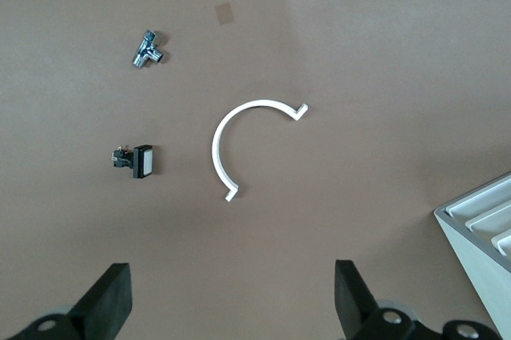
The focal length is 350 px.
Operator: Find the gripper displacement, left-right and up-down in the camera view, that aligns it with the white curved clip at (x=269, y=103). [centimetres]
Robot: right 3.1 / up 8.3
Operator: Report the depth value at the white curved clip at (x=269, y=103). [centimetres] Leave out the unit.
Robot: 54.2
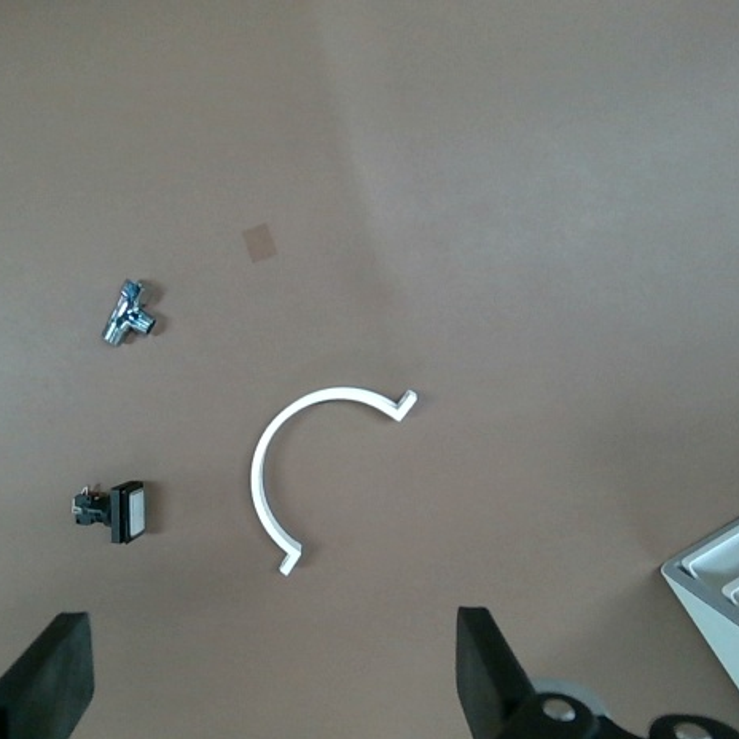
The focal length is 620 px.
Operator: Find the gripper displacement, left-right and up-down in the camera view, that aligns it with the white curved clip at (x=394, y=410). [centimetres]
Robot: right 7.7 / up 1.2
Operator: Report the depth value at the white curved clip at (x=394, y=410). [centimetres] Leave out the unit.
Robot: 53.3
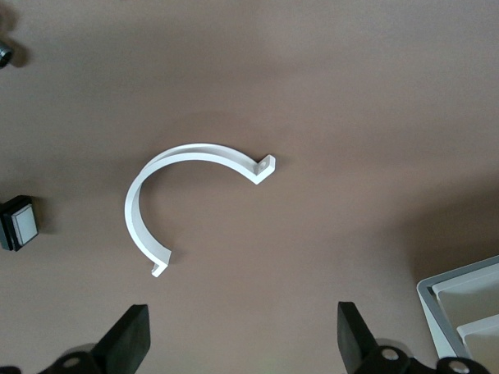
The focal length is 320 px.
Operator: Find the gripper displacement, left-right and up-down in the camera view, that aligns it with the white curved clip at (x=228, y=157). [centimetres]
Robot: left 2.5 / up 8.0
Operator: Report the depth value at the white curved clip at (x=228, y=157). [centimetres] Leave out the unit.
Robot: 30.4
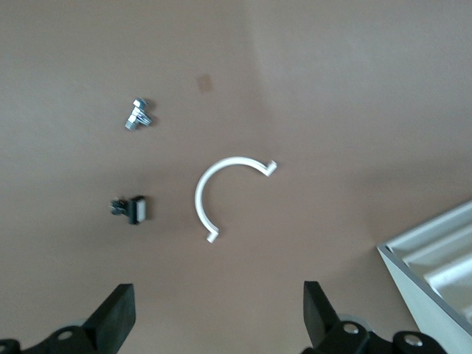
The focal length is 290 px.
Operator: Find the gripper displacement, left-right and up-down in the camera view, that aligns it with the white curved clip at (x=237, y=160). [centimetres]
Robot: right 0.7 / up 6.6
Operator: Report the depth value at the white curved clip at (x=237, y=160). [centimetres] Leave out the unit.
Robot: 53.4
